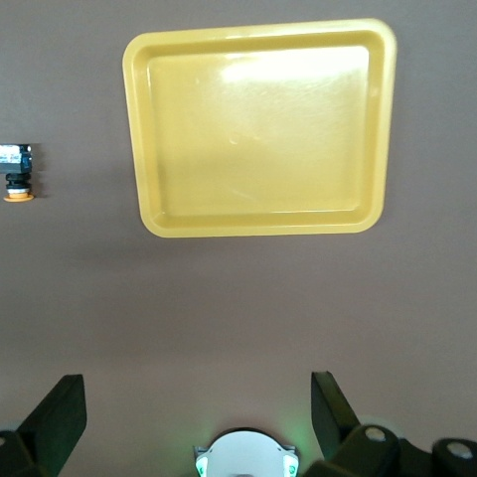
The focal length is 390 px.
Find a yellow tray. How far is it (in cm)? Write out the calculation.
Pixel: (261, 130)
Opposite edges: (130, 136), (390, 124)
Size in the image = √((390 - 130)² + (136 - 124)²) = 260 px
Actual size ≈ 33.3 cm
Depth = focal length · actual size / size in the image = 390 · 33.3 / 260 = 49.9 cm
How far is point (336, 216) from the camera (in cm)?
53.9
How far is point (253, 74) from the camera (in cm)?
49.2
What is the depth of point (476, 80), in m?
0.476
